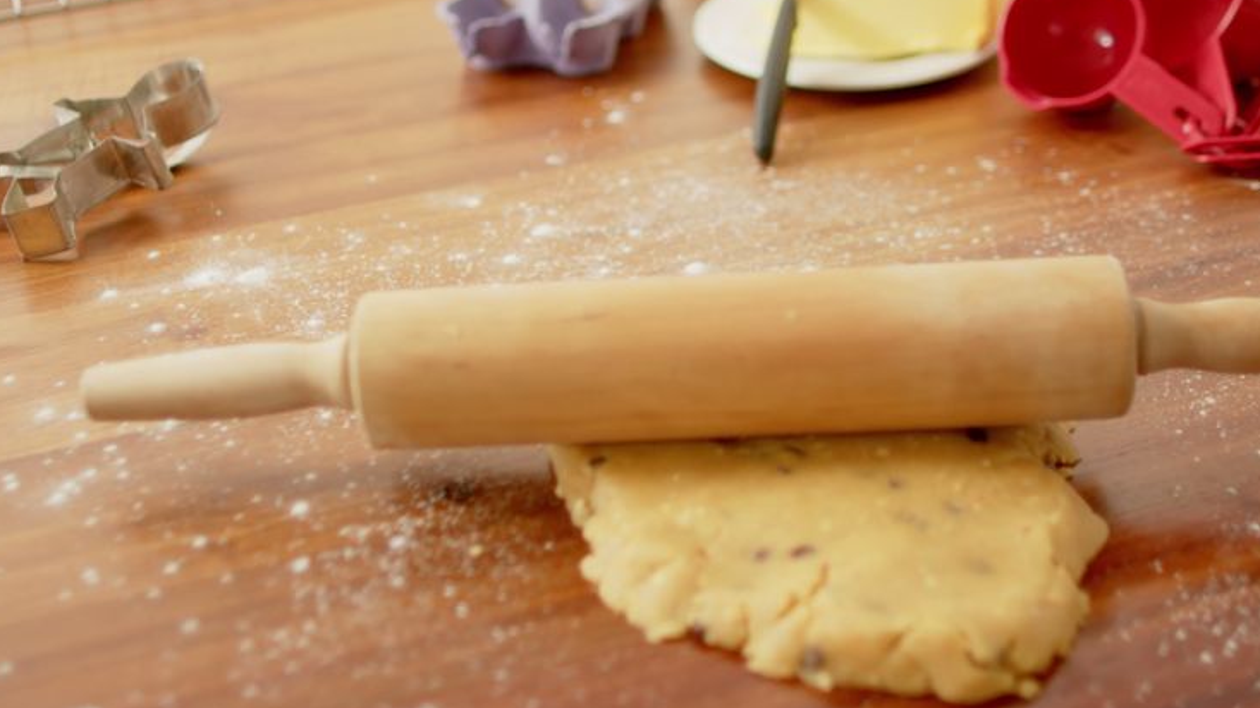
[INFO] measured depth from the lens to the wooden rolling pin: 0.657 metres
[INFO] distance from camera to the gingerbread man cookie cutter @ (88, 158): 0.848 metres
